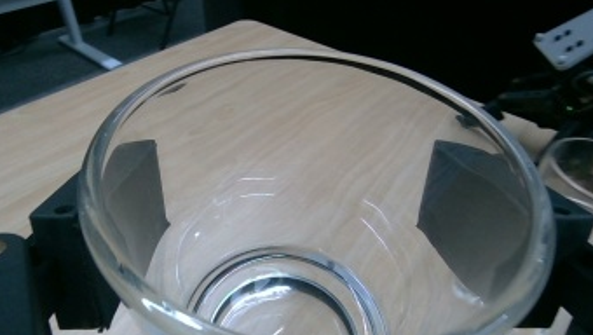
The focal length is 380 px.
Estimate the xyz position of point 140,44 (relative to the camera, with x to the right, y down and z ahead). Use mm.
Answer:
(-844, -664, 1999)

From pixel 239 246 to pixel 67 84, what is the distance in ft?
6.24

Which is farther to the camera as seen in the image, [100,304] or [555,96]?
[555,96]

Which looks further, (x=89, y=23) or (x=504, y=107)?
(x=89, y=23)

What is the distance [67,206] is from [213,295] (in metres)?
0.09

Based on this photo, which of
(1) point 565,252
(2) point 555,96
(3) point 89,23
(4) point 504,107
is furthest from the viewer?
(3) point 89,23

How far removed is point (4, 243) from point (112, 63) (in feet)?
6.52

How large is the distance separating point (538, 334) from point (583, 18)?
0.24m

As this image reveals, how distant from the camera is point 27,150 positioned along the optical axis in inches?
13.99

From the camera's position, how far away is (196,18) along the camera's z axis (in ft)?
7.48

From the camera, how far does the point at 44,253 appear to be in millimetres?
72

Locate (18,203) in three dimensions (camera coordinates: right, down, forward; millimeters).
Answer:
(-240, 31, 307)

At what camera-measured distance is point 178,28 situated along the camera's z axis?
7.092 ft

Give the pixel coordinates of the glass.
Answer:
(318, 222)

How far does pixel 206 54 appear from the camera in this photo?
0.54 m

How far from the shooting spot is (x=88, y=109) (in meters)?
0.42

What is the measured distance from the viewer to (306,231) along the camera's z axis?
0.16m

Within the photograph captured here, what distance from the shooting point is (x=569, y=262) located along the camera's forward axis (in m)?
0.08
